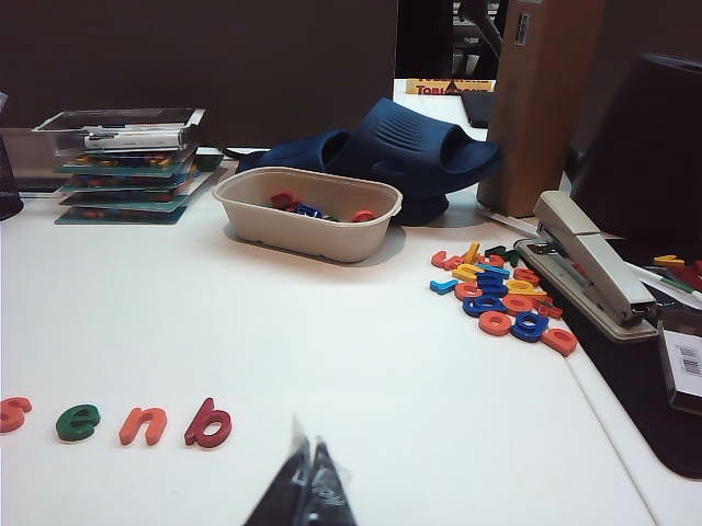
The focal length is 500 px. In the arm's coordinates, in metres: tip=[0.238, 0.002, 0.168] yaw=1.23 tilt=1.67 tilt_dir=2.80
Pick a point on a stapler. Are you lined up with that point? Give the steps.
Stapler: at (592, 266)
Going straight down, the gripper lands: below the image
Offset right in the image ~ 0.191 m
Offset up in the image ~ 0.288 m
Image right, in the arm's axes = (cos(yaw), sin(yaw)) = (cos(1.23), sin(1.23)) = (0.334, 0.942)
Image up, in the arm's axes = (-sin(yaw), cos(yaw)) = (-0.942, 0.334)
Move = offset right * image right + offset up * image up = 0.191 * (0.334, 0.942) + 0.288 * (-0.942, 0.334) = (-0.208, 0.276) m
Goal = tip + move = (0.238, 0.002) + (-0.208, 0.276) = (0.030, 0.278) m
Length of the move = sqrt((-0.208)**2 + 0.276**2) = 0.346 m
Lined up (within 0.02 m)? 0.346 >= 0.02, so no
